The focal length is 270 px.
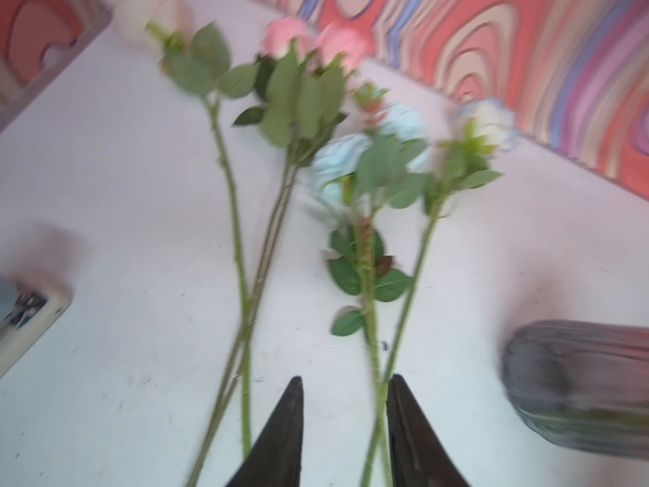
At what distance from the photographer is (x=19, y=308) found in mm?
199

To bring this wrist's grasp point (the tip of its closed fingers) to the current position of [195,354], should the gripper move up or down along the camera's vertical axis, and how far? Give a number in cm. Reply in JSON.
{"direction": "down", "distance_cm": 3.2}

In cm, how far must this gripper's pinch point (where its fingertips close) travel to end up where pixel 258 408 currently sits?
15.4

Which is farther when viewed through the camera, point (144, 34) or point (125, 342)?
point (144, 34)

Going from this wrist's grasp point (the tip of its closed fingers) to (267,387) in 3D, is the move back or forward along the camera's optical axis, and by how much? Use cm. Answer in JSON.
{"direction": "forward", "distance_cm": 12.9}

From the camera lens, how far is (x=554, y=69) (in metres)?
0.345

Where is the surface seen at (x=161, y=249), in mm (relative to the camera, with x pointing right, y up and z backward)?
(-138, -5, -242)

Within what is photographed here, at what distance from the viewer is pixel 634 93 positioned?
1.109 feet

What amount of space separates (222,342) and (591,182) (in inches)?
21.68

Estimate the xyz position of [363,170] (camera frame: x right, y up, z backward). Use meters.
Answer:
(0.037, 0.063, -0.249)

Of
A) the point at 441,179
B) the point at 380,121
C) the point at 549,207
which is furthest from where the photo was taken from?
the point at 549,207

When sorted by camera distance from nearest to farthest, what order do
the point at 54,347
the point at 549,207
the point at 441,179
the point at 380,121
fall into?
the point at 54,347 → the point at 380,121 → the point at 441,179 → the point at 549,207

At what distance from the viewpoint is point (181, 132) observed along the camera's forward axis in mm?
281

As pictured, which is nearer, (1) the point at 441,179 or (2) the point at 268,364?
(2) the point at 268,364

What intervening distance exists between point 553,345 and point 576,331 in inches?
0.82

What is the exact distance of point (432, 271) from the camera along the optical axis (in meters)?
0.288

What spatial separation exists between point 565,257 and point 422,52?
329mm

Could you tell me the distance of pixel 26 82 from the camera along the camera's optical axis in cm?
29.0

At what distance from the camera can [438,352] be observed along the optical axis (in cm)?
26.2

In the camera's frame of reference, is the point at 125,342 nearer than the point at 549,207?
Yes

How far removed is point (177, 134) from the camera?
0.917 feet

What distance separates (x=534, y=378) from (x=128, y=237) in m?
0.370

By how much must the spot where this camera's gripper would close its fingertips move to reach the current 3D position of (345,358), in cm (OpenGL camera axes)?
(1.3, -4.7, -14.8)

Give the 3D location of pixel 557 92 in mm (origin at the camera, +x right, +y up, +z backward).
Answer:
(336, 204, -366)

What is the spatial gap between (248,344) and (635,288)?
501 mm

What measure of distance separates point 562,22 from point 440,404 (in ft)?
1.421

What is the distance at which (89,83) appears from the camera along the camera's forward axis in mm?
277
